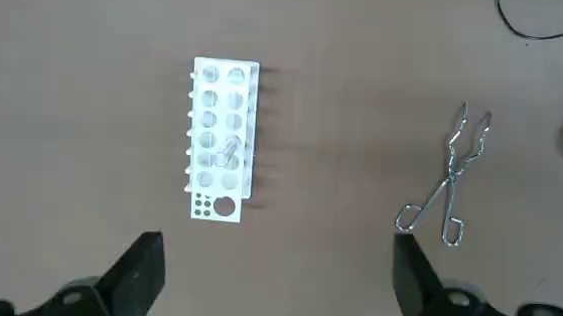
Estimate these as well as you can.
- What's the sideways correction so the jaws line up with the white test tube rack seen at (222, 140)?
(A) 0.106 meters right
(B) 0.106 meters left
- B
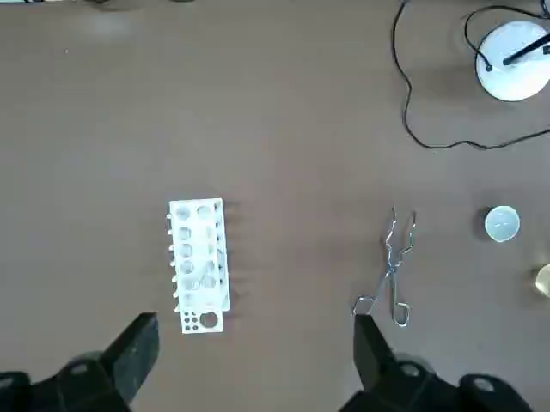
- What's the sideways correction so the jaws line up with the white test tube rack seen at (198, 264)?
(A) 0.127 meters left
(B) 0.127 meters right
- A
